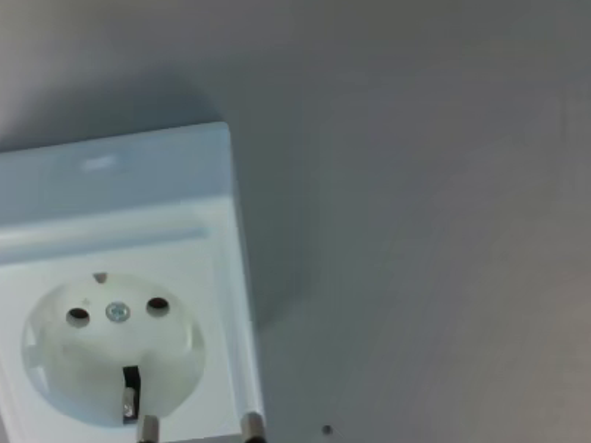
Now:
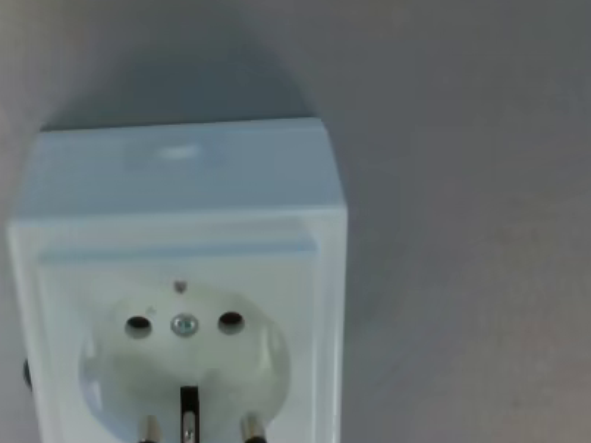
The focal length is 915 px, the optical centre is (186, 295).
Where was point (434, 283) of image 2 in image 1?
[350, 259]
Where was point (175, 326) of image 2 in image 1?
[109, 314]
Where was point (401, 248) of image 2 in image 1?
[315, 230]
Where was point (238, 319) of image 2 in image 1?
[164, 303]
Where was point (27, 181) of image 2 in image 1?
out of view
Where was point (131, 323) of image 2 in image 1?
[71, 314]
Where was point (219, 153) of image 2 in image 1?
[134, 160]
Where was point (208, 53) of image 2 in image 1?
[120, 74]
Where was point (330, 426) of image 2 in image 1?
[248, 389]
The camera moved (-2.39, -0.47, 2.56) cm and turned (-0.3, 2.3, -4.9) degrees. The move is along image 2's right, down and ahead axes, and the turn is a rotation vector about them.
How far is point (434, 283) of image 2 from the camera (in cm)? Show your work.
In image 1: (350, 259)
Lens distortion: small
Without the rotation = (350, 259) rotated by (0.3, -2.3, 4.9) degrees = (315, 267)
Disparity in x = 315 - 434 = -119 px
Pixels from centre = 315 - 186 = 129 px
Depth = (focal length * move right - pixels from centre * move ahead) / disparity = (915 * (-2.39) - 129 * 2.56) / (-119) = (-2186.85 - 330.24) / (-119) = -2517.09 / (-119) = 21.2 cm
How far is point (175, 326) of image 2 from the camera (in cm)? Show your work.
In image 1: (109, 314)
Lens distortion: small
Without the rotation = (109, 314) rotated by (0.3, -2.3, 4.9) degrees = (71, 301)
Disparity in x = 71 - 175 = -104 px
Pixels from centre = 71 - 186 = -115 px
Depth = (focal length * move right - pixels from centre * move ahead) / disparity = (915 * (-2.39) - (-115) * 2.56) / (-104) = (-2186.85 - (-294.4)) / (-104) = -1892.45 / (-104) = 18.2 cm
